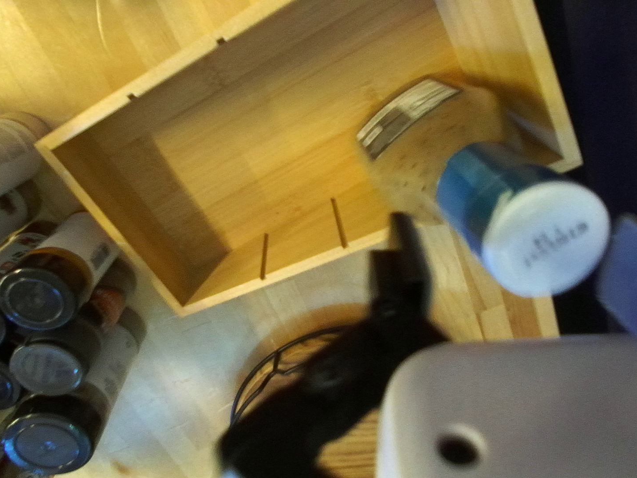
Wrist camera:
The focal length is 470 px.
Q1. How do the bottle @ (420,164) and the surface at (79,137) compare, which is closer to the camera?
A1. bottle @ (420,164)

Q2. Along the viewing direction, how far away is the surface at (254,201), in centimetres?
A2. 36.3

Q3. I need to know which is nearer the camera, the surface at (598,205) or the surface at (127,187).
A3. surface at (598,205)

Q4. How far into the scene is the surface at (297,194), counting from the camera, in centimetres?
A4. 36.3

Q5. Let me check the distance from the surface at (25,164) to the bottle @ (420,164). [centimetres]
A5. 25.2

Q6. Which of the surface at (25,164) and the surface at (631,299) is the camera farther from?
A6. surface at (25,164)

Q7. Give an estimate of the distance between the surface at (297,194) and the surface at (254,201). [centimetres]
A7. 3.4

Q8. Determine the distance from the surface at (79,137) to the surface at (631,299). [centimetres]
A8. 32.4

